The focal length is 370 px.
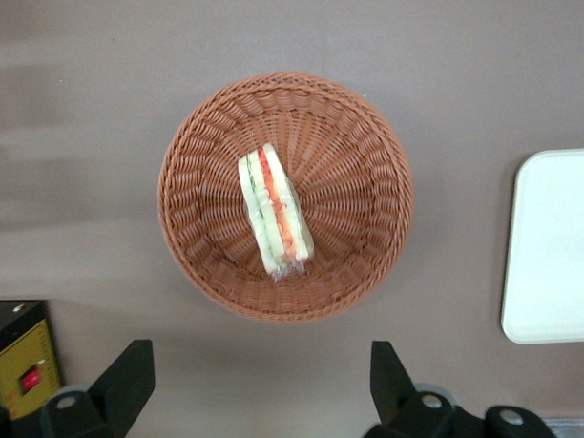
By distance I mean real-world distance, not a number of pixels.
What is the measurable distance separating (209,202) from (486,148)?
13.91 inches

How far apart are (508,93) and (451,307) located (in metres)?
0.29

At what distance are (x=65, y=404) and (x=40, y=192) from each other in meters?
0.47

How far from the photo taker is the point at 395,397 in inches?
4.42

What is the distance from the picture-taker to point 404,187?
0.41m

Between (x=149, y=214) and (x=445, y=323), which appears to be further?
(x=445, y=323)

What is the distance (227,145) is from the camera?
1.478ft

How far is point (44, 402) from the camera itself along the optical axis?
502 mm

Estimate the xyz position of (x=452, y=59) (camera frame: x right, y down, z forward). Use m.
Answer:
(0.189, -0.187, 0.437)

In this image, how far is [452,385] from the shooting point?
54.5 cm

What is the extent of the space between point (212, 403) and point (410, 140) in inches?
18.70

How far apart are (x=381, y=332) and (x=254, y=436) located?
0.866 feet

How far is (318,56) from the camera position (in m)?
0.44

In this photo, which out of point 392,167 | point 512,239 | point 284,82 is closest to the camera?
point 284,82

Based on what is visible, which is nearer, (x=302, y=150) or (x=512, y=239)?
(x=302, y=150)

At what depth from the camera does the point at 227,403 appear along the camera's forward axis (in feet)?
1.83

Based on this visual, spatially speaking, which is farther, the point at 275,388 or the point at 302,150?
the point at 275,388

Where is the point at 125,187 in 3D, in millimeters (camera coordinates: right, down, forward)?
(-215, -41, 478)

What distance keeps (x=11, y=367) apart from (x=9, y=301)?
10.6cm

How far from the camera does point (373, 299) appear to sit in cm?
51.2

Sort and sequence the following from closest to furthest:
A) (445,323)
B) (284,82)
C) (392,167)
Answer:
(284,82)
(392,167)
(445,323)

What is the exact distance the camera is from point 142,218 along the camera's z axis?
488 mm

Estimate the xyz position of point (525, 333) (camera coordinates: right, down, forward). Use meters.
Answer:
(0.332, 0.163, 0.518)
